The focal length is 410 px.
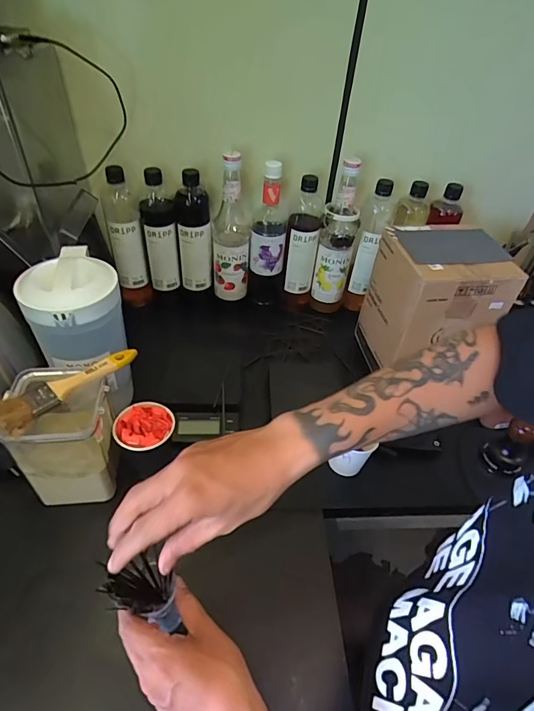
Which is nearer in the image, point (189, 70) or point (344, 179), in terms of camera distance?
point (189, 70)

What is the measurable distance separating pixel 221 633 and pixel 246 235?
2.091 feet

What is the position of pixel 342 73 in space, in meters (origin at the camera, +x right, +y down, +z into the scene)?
(0.097, -0.360, 0.528)

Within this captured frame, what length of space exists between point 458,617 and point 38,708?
16.32 inches

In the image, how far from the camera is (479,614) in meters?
0.301

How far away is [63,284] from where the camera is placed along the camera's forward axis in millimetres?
503

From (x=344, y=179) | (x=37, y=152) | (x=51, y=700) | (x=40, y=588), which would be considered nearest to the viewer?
(x=51, y=700)

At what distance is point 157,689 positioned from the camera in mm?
357

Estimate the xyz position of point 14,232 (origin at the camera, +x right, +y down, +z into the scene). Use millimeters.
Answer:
(-392, -191, 642)

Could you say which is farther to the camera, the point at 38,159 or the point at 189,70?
the point at 38,159

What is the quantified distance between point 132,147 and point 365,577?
140.0 cm

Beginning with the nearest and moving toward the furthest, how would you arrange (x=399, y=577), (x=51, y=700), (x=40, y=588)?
(x=51, y=700) < (x=40, y=588) < (x=399, y=577)

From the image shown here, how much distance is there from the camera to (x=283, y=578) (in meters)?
0.535

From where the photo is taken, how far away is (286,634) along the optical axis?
1.588 feet

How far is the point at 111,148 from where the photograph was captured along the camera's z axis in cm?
68.2

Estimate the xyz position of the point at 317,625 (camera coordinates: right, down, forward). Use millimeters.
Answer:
(60, 322, 492)

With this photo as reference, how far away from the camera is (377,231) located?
32.56 inches

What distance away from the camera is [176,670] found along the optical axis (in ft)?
1.169

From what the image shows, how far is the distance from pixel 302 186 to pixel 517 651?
697 millimetres

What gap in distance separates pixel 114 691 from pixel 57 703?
0.053 m

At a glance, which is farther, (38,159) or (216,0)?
(38,159)

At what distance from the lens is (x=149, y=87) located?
24.75 inches

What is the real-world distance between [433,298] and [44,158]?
0.641 metres
